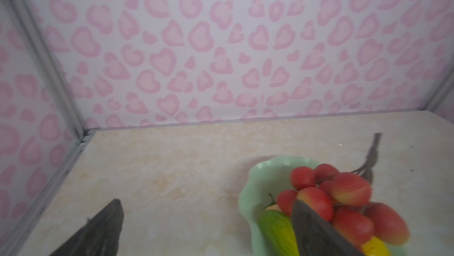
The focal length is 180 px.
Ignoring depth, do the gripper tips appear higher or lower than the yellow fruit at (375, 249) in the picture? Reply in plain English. In the picture, the gripper tips appear higher than the yellow fruit at (375, 249).
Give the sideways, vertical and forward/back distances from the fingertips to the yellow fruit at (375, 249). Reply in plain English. It needs 22.3 centimeters to the right, 16.9 centimeters down and 6.4 centimeters forward.
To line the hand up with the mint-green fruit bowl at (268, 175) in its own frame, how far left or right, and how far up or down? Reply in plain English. To center the mint-green fruit bowl at (268, 175) on the tool axis, the gripper moves 12.8 centimeters to the right and 18.2 centimeters down.
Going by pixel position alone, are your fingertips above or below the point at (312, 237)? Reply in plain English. The fingertips appear above the point at (312, 237) in the camera image.
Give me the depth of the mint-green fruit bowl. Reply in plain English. I'd estimate 35.2 centimeters.
